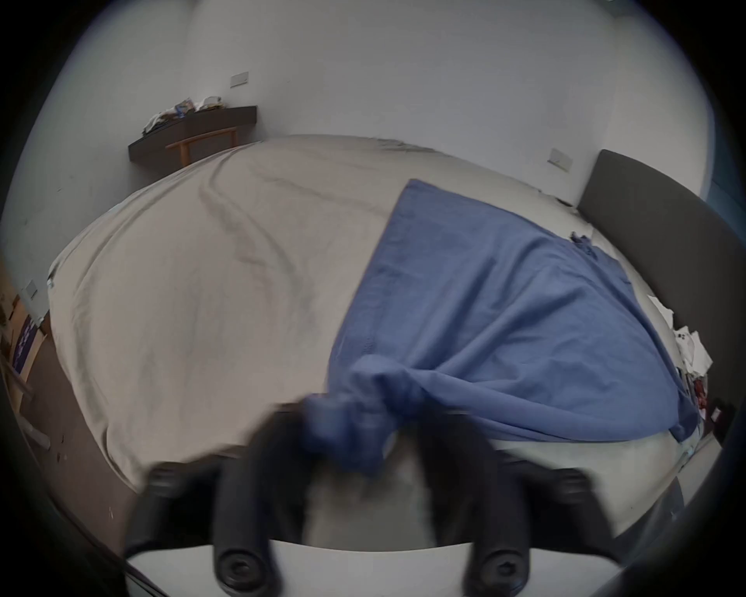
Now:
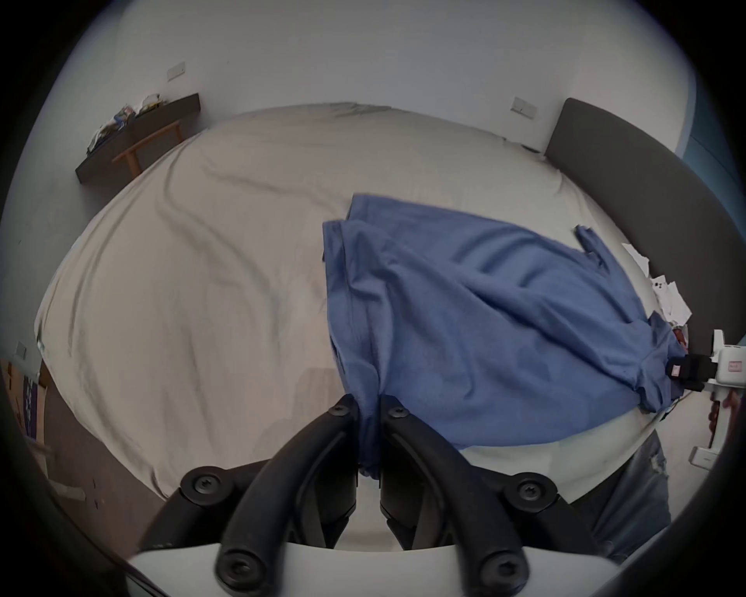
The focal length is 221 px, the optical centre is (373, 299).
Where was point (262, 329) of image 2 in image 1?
[276, 307]
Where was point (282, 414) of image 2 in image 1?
[272, 400]
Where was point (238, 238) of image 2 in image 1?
[273, 226]
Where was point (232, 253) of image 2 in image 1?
[264, 237]
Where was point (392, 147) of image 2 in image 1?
[433, 181]
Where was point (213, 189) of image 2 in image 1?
[257, 185]
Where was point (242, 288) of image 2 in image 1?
[265, 268]
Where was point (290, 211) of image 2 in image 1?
[329, 213]
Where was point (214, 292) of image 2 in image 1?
[236, 267]
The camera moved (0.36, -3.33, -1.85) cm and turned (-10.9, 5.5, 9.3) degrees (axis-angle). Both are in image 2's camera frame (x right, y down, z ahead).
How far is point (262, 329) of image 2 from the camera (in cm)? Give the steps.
In image 1: (276, 307)
Lens distortion: too large to triangulate
Depth ~ 16.4 cm
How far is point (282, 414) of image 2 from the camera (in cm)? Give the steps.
In image 1: (272, 400)
Lens distortion: too large to triangulate
Depth ~ 13.0 cm
